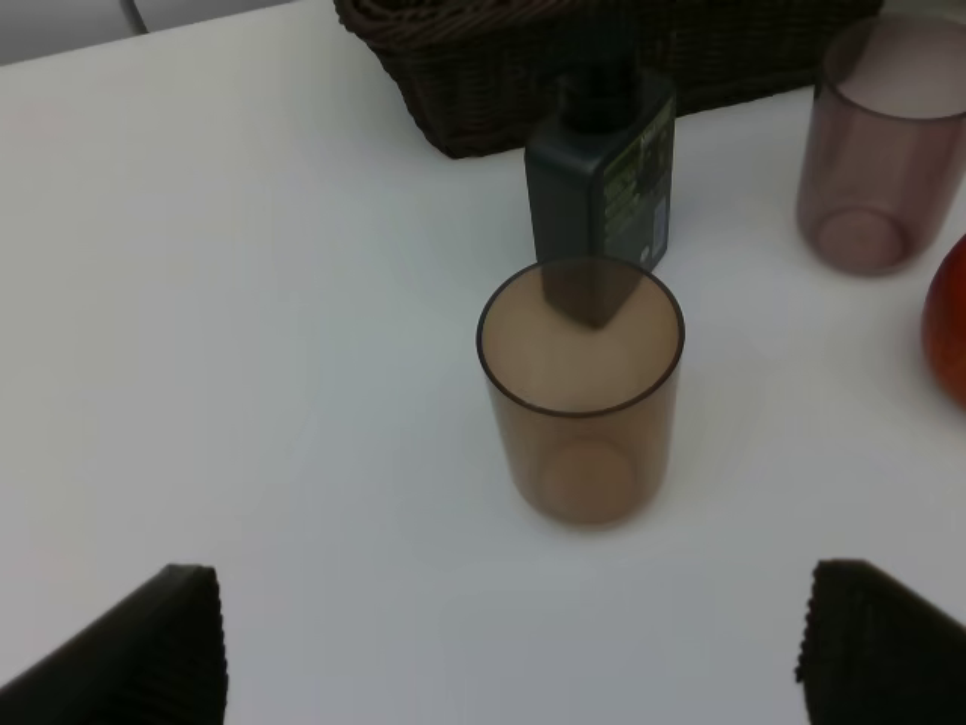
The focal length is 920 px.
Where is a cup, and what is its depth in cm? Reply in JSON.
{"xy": [578, 336], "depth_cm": 36.7}
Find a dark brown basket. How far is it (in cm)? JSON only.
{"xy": [464, 59], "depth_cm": 46.0}
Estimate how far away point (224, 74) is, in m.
0.60
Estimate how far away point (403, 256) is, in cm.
48.6
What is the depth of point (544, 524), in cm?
38.2
